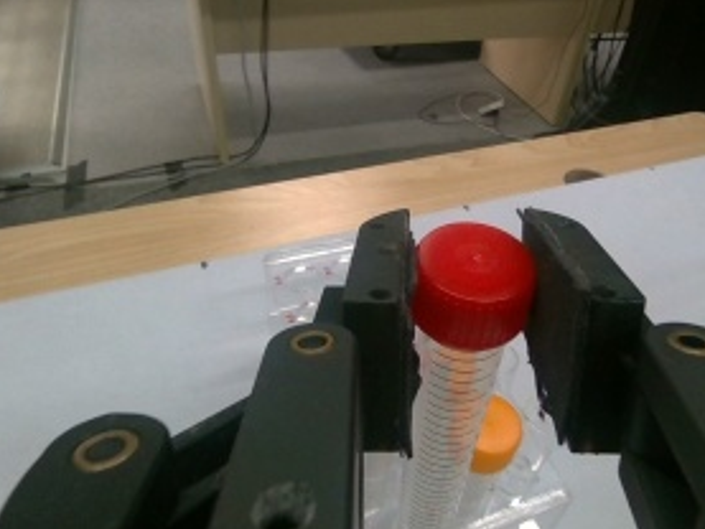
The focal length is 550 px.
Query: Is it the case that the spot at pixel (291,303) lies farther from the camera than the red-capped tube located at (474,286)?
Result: yep
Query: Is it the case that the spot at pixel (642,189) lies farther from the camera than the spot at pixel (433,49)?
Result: nope
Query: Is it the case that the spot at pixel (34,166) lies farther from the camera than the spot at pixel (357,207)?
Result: yep
